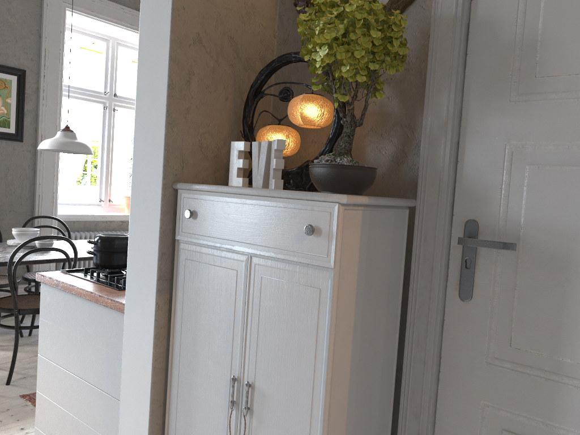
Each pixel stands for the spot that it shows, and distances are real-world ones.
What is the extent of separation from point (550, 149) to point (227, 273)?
36.3 inches

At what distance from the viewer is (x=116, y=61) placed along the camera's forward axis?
538 centimetres

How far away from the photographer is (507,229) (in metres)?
1.34

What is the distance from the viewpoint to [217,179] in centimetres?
172

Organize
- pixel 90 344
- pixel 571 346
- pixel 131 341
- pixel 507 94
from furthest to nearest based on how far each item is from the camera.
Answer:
pixel 90 344, pixel 131 341, pixel 507 94, pixel 571 346

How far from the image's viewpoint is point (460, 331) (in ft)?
4.63

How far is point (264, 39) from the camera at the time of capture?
184 centimetres

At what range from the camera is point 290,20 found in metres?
1.84

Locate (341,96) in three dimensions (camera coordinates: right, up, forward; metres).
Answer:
(0.08, 0.33, 1.35)

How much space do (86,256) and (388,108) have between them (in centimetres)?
272

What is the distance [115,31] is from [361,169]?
465 centimetres

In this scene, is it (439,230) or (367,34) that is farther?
(439,230)

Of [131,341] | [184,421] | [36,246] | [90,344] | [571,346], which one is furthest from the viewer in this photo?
[36,246]

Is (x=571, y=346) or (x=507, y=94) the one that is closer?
(x=571, y=346)

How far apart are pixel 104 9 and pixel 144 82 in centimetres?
381

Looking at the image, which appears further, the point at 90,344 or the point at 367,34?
the point at 90,344

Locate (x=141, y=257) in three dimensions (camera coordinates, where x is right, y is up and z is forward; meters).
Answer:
(-0.55, -0.13, 1.62)

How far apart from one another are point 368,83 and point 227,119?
531 mm

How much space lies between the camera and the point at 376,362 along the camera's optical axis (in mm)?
1383

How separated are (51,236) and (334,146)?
234 centimetres

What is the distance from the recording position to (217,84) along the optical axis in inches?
66.3

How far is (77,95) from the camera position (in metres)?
5.06

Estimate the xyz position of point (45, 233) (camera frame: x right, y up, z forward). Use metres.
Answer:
(-2.41, -0.14, 4.54)
